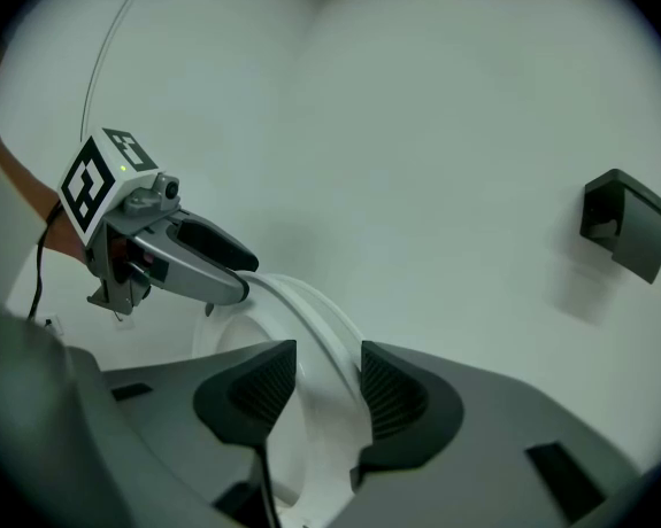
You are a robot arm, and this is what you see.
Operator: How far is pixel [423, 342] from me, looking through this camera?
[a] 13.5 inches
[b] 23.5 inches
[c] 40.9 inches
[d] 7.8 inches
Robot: a
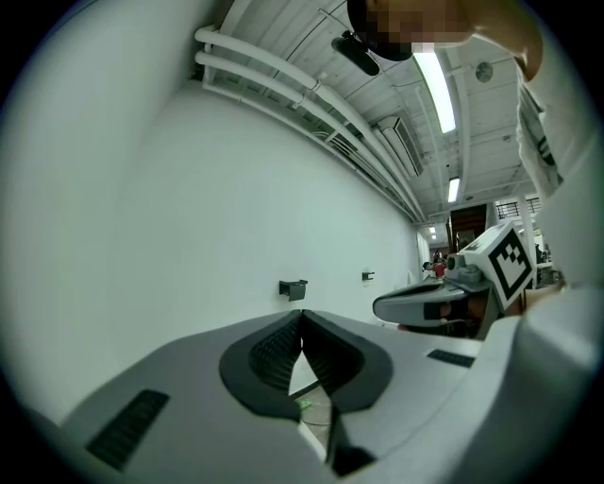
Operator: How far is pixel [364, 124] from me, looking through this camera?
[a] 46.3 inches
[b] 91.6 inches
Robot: a
